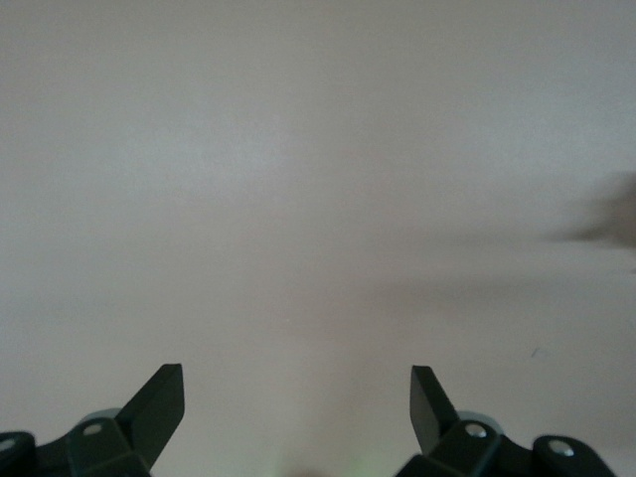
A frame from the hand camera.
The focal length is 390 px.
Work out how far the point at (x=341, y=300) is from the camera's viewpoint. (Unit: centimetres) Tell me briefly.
The distance between the lens and the point at (x=341, y=300) is 64.0 cm.
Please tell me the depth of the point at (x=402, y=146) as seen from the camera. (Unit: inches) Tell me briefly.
The point at (x=402, y=146) appears at a camera distance of 23.6 in.
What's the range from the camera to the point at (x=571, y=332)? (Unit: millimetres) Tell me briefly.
The estimated depth of the point at (x=571, y=332) from the camera is 627 mm.
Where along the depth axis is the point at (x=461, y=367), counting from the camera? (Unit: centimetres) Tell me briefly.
The z-distance from the camera to the point at (x=461, y=367) is 64.6 cm.
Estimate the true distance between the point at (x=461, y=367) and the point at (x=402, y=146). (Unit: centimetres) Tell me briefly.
A string stretched from the point at (x=461, y=367) to the point at (x=402, y=146) would measure 37.9 cm.
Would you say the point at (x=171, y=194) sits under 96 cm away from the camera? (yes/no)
yes
